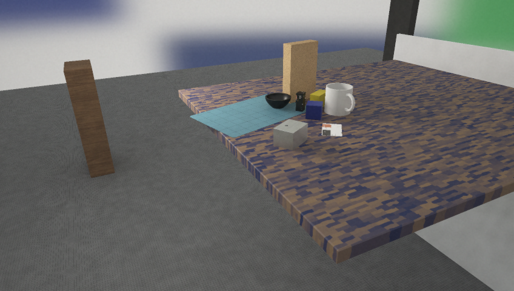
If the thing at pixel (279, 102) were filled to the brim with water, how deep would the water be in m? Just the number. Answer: 0.03
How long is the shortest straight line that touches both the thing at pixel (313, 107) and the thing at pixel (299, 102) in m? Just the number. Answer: 0.02
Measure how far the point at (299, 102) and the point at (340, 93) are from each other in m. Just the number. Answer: 0.13
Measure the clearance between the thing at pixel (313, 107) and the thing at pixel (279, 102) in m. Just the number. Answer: 0.07
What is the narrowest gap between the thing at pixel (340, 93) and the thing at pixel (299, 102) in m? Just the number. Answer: 0.06
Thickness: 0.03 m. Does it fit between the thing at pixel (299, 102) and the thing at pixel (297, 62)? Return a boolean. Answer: True
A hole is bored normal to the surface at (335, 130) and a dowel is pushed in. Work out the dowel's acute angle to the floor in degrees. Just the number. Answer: 90
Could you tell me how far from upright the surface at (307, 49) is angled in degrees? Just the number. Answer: 0
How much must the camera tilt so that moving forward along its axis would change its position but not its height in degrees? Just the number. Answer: 26
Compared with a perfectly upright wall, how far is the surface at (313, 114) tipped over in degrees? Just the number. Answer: 0
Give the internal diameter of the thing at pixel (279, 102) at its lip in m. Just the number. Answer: 0.08
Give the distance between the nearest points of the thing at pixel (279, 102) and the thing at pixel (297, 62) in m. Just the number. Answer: 0.01
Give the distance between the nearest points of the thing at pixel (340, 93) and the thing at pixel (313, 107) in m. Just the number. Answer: 0.02
